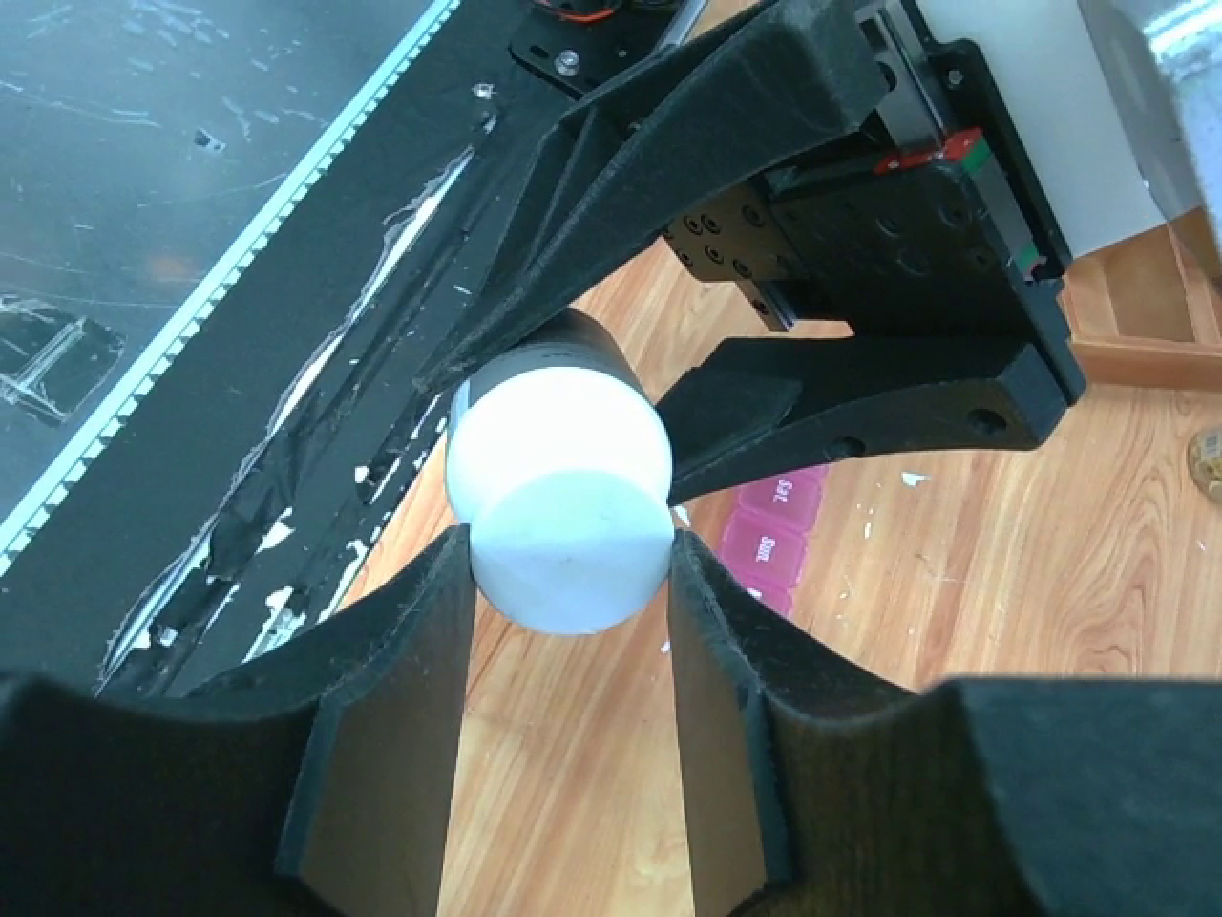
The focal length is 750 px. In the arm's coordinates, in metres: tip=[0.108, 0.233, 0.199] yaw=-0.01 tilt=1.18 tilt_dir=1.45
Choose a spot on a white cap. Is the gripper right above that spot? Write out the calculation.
White cap: pixel (558, 459)
Spot straight below the gripper: (573, 551)
Offset right in the image: about -0.007 m
Offset up in the image: about 0.014 m
Image right, in the arm's axes = (cos(yaw), sin(yaw)) = (cos(-0.01), sin(-0.01)) = (1.000, -0.010)
Image up, in the arm's axes = (-sin(yaw), cos(yaw)) = (0.010, 1.000)
Move = offset right * image right + offset up * image up = -0.007 * (1.000, -0.010) + 0.014 * (0.010, 1.000) = (-0.007, 0.014) m
New position = tip + move = (0.108, 0.233) + (-0.007, 0.014) = (0.101, 0.247) m
Length of the move = sqrt((-0.007)^2 + 0.014^2) = 0.016 m
Lined up (within 0.02 m)? 0.016 < 0.02, so yes
